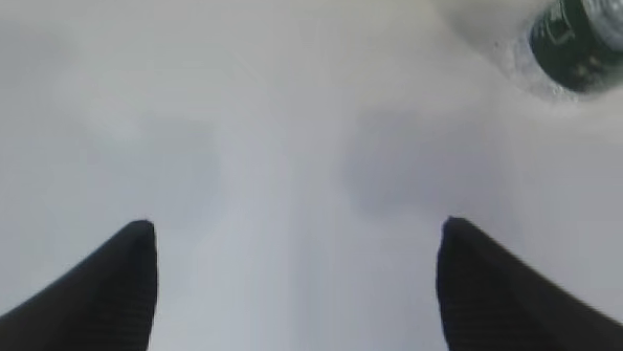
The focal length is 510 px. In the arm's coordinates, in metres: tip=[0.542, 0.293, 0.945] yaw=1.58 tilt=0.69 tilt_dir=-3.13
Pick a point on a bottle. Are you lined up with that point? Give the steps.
Bottle: pixel (586, 31)
Going straight down, the gripper lands at: (292, 276)
Gap right in the image ≈ 0.136 m
Gap up in the image ≈ 0.108 m
Image right, in the arm's axes = (cos(yaw), sin(yaw)) = (cos(1.58), sin(1.58)) = (-0.009, 1.000)
Image up, in the arm's axes = (-sin(yaw), cos(yaw)) = (-1.000, -0.009)
Move = gap right · image right + gap up · image up = 0.136 · (-0.009, 1.000) + 0.108 · (-1.000, -0.009) = (-0.109, 0.135) m
New position = tip + move = (0.542, 0.293) + (-0.109, 0.135) = (0.433, 0.428) m
Length of the move = √((-0.109)² + 0.135²) = 0.174 m
Lined up (within 0.02 m)? 0.174 ≥ 0.02, so no
